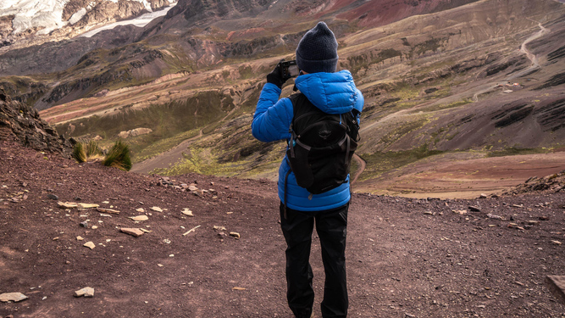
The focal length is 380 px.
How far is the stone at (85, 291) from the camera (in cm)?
482.0
